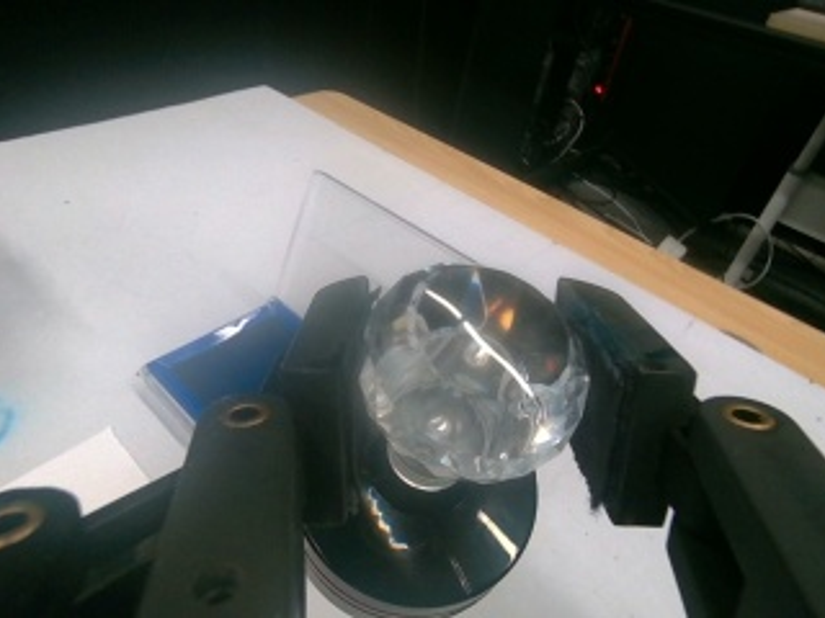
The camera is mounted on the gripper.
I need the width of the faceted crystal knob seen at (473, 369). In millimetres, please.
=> 34 millimeters
